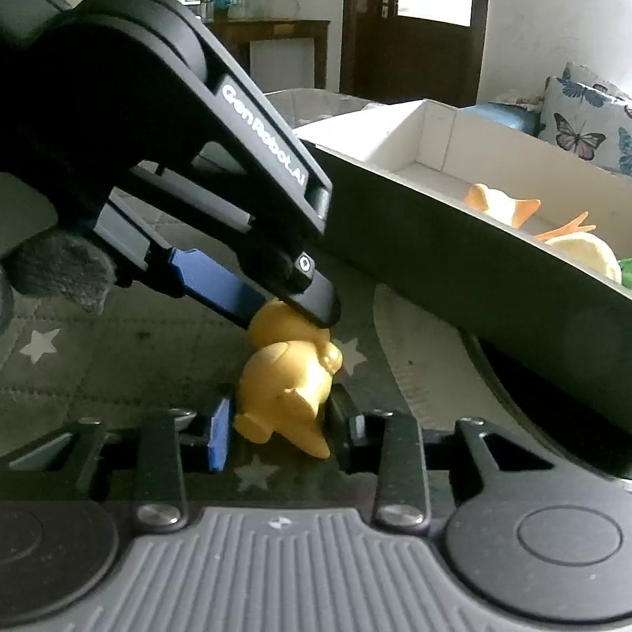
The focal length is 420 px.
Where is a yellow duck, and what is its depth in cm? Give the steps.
Pixel: (287, 379)
Edge pixels: (243, 371), (331, 383)
Apparent size = √((331 - 243)² + (383 - 371)²) = 89 px
True size ≈ 3.1 cm
Depth = focal length × true size / apparent size = 420 × 3.1 / 89 = 14.6 cm
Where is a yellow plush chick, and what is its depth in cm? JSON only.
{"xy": [584, 248], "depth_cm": 19.7}
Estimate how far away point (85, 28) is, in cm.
7.1
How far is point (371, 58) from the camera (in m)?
2.285
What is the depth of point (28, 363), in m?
0.205
